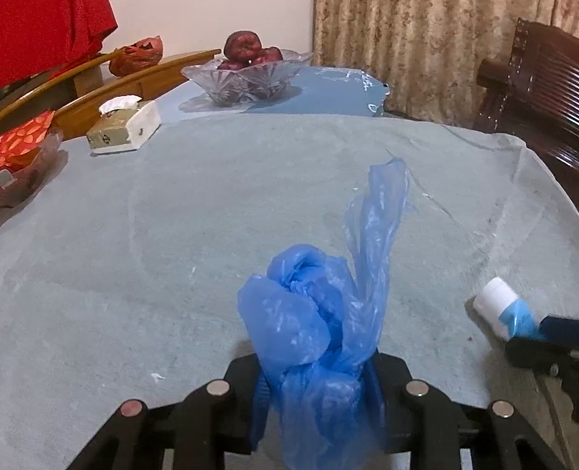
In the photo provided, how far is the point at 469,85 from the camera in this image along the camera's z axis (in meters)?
1.51

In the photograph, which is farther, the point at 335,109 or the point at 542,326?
the point at 335,109

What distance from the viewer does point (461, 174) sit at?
286 mm

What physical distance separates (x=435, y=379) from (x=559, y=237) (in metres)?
0.22

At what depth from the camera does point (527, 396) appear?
0.361 ft

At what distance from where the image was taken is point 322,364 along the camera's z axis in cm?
8.6

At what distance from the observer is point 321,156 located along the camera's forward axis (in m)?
0.32

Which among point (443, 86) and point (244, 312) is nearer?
point (244, 312)

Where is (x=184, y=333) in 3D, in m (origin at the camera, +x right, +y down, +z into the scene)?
(-0.068, 0.061, 0.169)

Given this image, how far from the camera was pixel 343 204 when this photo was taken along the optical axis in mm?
255

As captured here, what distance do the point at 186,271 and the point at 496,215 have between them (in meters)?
0.28

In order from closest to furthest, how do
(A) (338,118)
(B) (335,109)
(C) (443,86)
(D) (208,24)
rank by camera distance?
(A) (338,118) < (B) (335,109) < (D) (208,24) < (C) (443,86)

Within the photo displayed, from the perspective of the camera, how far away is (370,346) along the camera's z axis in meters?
0.09

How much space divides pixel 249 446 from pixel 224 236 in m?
0.19

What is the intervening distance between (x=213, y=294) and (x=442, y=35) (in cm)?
216.3

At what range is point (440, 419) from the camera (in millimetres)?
56

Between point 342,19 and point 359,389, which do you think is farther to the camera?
point 342,19

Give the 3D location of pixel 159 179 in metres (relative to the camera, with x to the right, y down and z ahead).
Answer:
(-0.156, -0.068, 0.321)

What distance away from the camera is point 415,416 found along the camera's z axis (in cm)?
6.1

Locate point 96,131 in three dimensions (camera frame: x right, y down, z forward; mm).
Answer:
(-336, -185, 402)

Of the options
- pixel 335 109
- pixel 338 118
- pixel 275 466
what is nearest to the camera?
pixel 275 466

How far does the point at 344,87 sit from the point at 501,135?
39.8 centimetres

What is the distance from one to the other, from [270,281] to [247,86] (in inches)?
19.18
